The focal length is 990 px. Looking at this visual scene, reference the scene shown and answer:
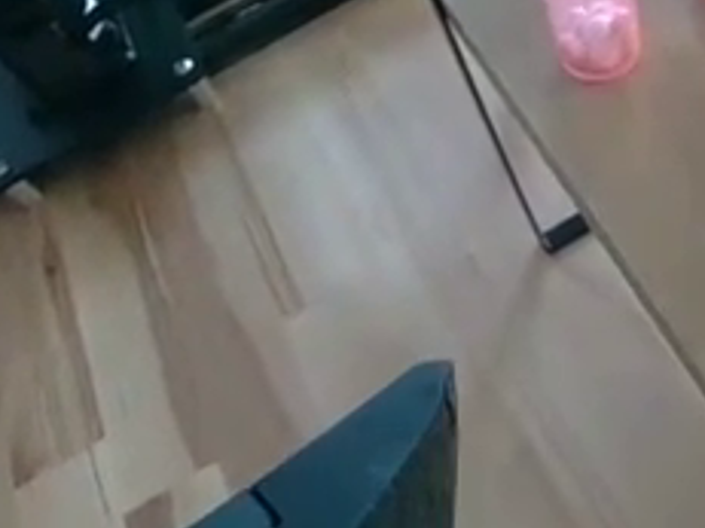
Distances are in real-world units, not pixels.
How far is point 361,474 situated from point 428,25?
46.0 cm

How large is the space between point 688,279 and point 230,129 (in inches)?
13.72

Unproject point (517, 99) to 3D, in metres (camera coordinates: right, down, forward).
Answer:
(0.045, -0.045, 0.265)

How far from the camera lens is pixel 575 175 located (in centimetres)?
24.5

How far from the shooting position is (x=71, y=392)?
475 millimetres

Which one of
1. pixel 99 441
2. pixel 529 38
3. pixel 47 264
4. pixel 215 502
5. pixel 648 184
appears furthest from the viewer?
pixel 47 264

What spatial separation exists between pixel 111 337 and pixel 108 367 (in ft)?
0.05

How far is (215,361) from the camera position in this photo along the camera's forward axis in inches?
17.80

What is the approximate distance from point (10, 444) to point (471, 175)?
234 millimetres

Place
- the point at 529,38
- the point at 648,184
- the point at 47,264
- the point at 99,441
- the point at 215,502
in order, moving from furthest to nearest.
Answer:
the point at 47,264 > the point at 99,441 > the point at 215,502 > the point at 529,38 > the point at 648,184

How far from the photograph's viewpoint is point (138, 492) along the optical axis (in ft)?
1.42

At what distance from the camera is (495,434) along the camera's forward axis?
1.242 feet

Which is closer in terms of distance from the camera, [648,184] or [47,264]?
[648,184]

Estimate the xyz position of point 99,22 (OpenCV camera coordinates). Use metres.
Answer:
(-0.126, -0.124, 0.537)

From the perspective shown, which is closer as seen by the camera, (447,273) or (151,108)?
(447,273)

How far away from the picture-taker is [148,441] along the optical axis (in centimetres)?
44.3

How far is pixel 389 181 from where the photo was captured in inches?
18.41

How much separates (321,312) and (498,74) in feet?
0.63

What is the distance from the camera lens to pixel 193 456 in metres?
0.43

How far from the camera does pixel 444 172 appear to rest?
45.8 centimetres

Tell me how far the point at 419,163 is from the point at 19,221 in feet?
0.72

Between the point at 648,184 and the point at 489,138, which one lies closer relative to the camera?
the point at 648,184

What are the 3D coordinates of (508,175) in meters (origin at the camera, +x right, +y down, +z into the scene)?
(0.071, -0.040, 0.440)
